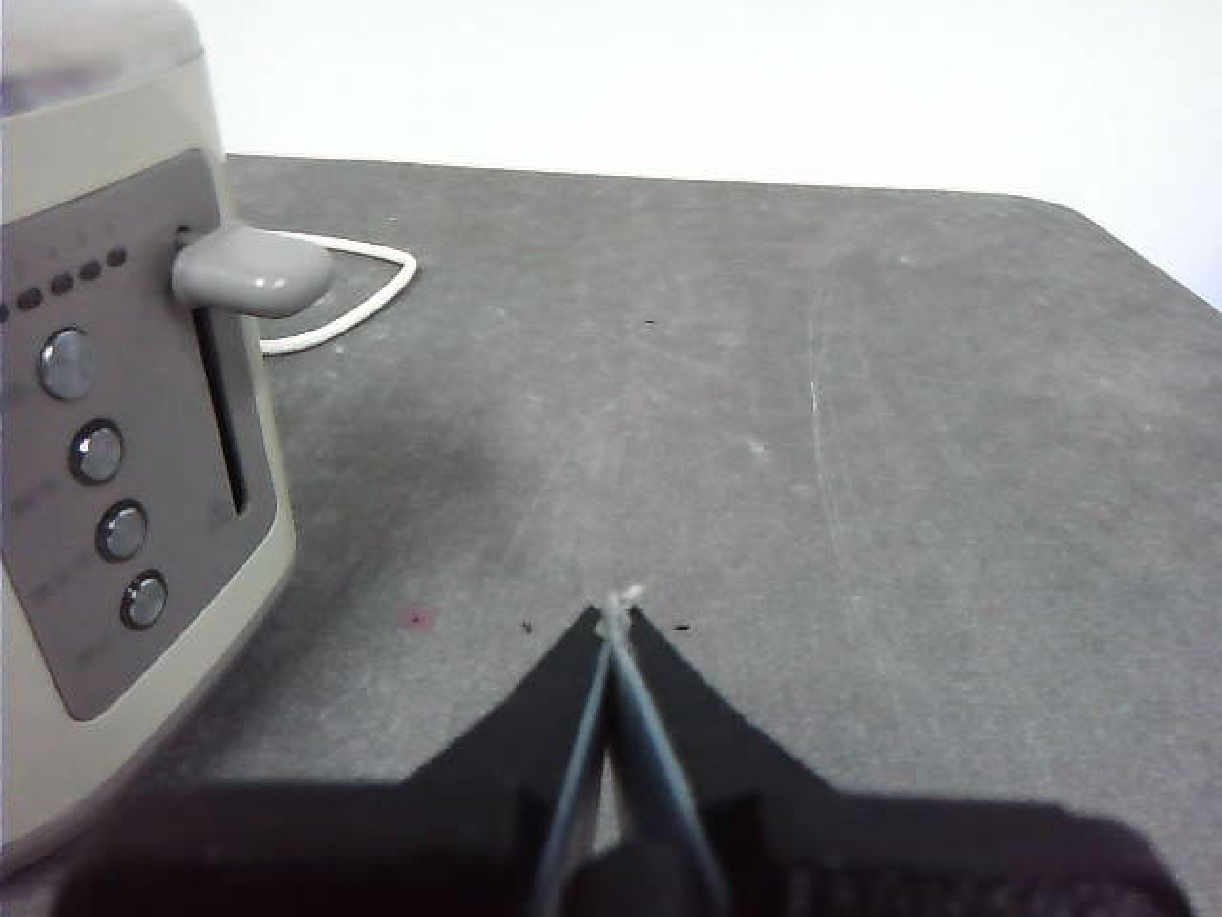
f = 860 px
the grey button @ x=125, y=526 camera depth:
19.0 cm
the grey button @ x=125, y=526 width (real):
1.1 cm
